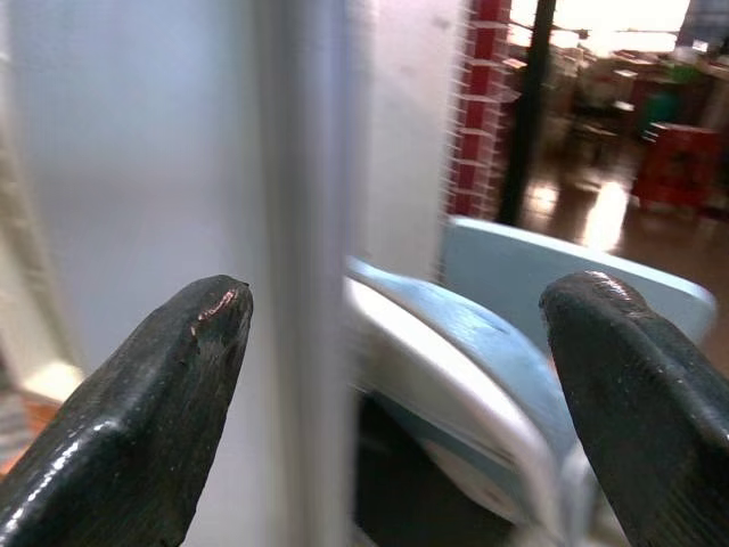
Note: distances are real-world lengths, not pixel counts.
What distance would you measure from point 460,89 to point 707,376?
2.566 feet

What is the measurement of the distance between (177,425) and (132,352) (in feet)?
0.04

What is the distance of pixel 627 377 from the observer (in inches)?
2.75

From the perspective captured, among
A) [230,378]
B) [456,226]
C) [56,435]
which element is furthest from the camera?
[456,226]

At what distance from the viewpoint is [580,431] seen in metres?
0.09

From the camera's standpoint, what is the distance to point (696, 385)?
0.06 meters

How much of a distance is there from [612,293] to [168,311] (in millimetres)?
80

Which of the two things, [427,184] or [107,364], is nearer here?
[107,364]

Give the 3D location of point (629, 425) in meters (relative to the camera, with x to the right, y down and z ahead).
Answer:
(0.042, 0.024, 0.070)

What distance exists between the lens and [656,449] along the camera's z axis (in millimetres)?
65

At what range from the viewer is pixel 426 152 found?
2.729 ft

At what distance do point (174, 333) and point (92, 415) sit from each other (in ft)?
0.05

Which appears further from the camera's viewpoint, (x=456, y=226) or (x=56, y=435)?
(x=456, y=226)

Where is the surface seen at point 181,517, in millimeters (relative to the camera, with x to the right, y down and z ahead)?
(-26, 37, 68)

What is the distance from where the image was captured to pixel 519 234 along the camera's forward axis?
2.343ft

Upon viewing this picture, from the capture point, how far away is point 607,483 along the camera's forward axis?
0.08 meters

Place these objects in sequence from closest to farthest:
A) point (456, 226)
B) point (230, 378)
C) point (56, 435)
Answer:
point (56, 435) < point (230, 378) < point (456, 226)

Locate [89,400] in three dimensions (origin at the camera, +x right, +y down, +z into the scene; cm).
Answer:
(-3.5, 1.7, 6.0)

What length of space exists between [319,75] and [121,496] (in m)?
0.14

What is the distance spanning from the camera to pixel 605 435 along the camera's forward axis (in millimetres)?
77

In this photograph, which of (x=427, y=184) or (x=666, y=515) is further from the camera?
(x=427, y=184)

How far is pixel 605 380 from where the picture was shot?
0.08 m

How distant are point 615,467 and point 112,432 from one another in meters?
0.08
